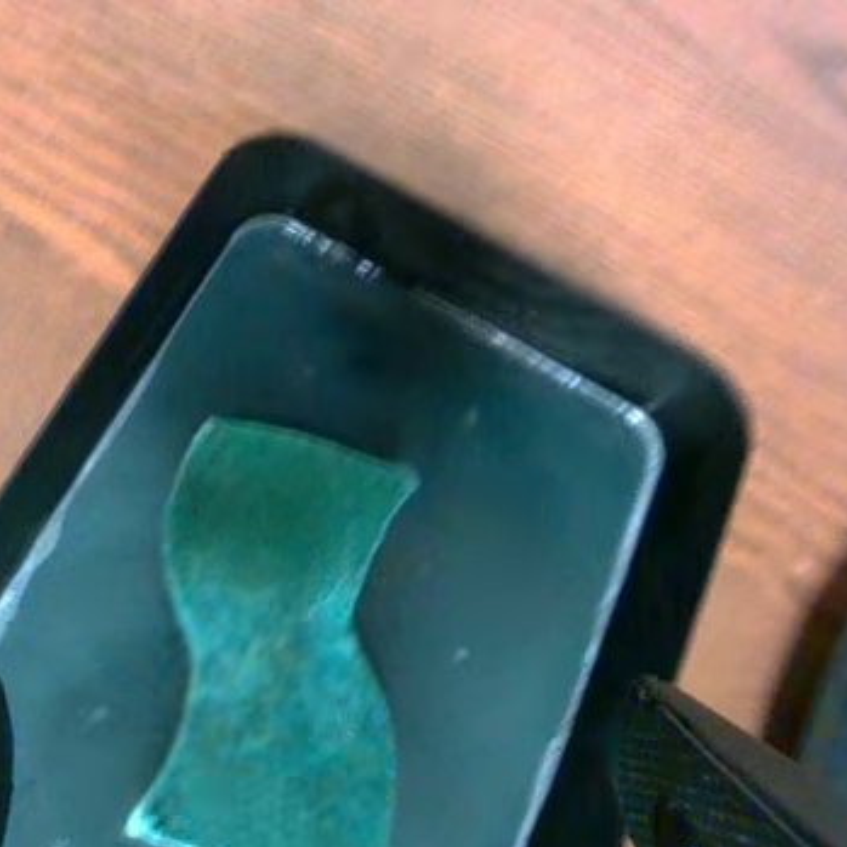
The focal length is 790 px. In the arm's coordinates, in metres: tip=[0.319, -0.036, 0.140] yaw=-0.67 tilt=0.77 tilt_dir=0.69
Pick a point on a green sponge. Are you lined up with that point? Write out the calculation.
Green sponge: pixel (268, 799)
Spot straight below the gripper: (215, 693)
Gap right in the picture ≈ 0.015 m
Gap up in the picture ≈ -0.027 m
Picture right, in the arm's axes = (cos(yaw), sin(yaw)) = (cos(-0.67), sin(-0.67)) = (0.784, -0.621)
Picture up, in the arm's axes = (-sin(yaw), cos(yaw)) = (0.621, 0.784)
Move = gap right * picture right + gap up * picture up = 0.015 * (0.784, -0.621) + (-0.027) * (0.621, 0.784) = (-0.005, -0.030) m
Target = tip + move = (0.319, -0.036) + (-0.005, -0.030) = (0.314, -0.066) m
Distance to move = sqrt((-0.005)^2 + (-0.030)^2) = 0.030 m
Lined up (within 0.02 m)? 0.030 >= 0.02, so no
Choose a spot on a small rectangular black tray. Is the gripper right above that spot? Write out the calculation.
Small rectangular black tray: pixel (326, 316)
Spot straight below the gripper: (215, 693)
Gap right in the picture ≈ 0.034 m
Gap up in the picture ≈ 0.121 m
Picture right, in the arm's axes = (cos(yaw), sin(yaw)) = (cos(-0.67), sin(-0.67)) = (0.784, -0.621)
Picture up, in the arm's axes = (-sin(yaw), cos(yaw)) = (0.621, 0.784)
Move = gap right * picture right + gap up * picture up = 0.034 * (0.784, -0.621) + 0.121 * (0.621, 0.784) = (0.102, 0.074) m
Target = tip + move = (0.319, -0.036) + (0.102, 0.074) = (0.421, 0.038) m
Distance to move = sqrt(0.102^2 + 0.074^2) = 0.126 m
Lined up (within 0.02 m)? 0.126 >= 0.02, so no
